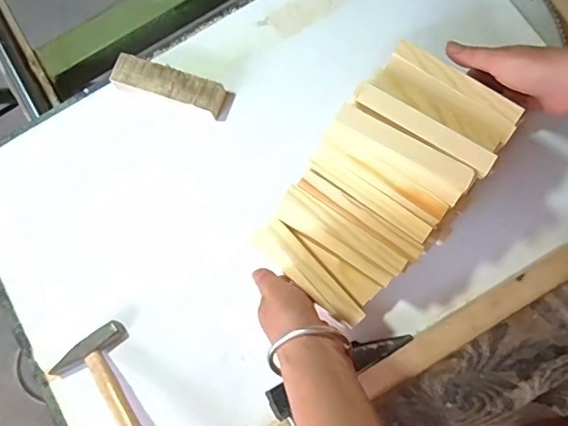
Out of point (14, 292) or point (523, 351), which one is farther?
point (14, 292)

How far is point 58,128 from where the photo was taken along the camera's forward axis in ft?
2.163

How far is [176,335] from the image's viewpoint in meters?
0.598

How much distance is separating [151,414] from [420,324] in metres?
0.330

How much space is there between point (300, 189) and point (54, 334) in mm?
354

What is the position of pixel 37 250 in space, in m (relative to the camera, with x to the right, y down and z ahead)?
(-0.317, 0.048, 0.632)

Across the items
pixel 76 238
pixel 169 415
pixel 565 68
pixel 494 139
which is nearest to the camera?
pixel 565 68

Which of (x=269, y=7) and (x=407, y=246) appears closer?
(x=407, y=246)

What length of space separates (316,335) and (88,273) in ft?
1.190

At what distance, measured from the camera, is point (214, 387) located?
571mm

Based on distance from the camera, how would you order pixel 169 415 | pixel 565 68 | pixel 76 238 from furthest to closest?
1. pixel 76 238
2. pixel 169 415
3. pixel 565 68

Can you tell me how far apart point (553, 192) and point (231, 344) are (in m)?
0.430

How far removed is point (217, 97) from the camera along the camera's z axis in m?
0.614

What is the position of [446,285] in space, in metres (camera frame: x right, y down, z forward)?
(0.191, 0.085, 0.578)

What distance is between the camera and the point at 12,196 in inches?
25.27

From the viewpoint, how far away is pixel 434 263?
584 mm

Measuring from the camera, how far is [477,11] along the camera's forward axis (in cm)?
65.4

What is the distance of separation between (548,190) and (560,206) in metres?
0.024

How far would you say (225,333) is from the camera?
59.5 cm

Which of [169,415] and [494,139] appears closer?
[494,139]

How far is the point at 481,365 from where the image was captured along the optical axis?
0.511 m

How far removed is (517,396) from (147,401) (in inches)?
15.91

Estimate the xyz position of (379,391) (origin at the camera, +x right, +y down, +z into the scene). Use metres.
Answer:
(0.099, 0.186, 0.512)
